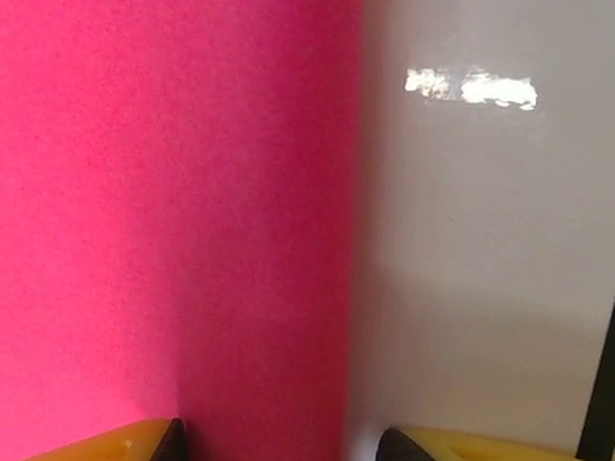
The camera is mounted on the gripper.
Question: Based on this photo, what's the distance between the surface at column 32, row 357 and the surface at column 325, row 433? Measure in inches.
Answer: 2.1 inches

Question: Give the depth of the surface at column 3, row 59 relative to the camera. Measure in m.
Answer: 0.089 meters

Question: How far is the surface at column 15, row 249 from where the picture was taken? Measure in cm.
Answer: 9.9 centimeters

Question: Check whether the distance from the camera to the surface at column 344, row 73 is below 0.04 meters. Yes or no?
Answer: No

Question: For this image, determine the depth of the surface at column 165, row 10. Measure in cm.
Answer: 7.4 centimeters

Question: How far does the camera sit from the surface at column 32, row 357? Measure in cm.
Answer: 10.4 centimeters

